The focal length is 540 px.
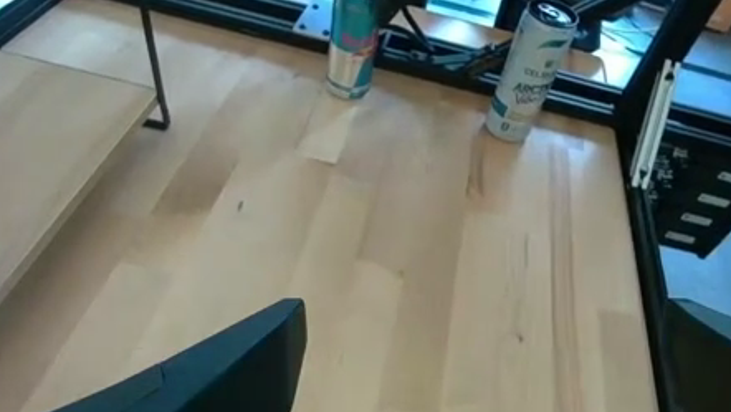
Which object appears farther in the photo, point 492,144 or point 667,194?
point 667,194

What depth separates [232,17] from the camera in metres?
0.71

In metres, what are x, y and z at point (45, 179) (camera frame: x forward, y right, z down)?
(0.458, -0.253, -0.020)

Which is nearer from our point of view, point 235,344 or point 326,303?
point 235,344

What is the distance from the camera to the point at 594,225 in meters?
0.56

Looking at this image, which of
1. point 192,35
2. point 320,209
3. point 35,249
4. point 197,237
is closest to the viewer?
point 35,249

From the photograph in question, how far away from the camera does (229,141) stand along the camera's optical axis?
57.7 cm

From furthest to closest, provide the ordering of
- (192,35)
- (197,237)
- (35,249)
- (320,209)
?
(192,35)
(320,209)
(197,237)
(35,249)

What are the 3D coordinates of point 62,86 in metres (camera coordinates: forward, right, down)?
(0.533, -0.278, -0.109)

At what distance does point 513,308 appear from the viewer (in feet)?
1.56

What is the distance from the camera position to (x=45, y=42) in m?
0.65

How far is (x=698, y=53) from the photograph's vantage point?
8.866 feet

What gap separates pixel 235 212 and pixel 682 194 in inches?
23.56

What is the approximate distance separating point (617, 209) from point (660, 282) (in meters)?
0.10

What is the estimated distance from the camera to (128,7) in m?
0.72

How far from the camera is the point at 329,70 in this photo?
643mm

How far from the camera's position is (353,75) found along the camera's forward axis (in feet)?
2.05

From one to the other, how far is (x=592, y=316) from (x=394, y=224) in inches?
8.23

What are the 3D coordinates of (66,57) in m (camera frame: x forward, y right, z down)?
(0.637, -0.326, -0.164)

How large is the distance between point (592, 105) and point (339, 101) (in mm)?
332

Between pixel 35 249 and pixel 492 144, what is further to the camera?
pixel 492 144

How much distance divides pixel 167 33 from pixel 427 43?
1.049 ft

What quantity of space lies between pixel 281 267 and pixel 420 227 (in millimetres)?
140
